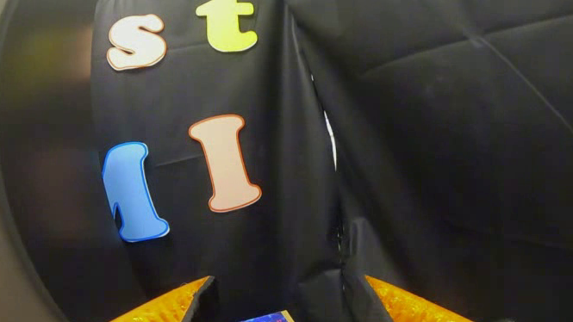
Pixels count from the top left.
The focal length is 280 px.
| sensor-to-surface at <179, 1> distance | 29.5 in |
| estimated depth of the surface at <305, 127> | 32.6 in |
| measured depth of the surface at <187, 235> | 29.0 in |
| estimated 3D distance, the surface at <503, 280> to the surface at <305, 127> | 27.4 in |
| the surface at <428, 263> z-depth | 20.9 in |
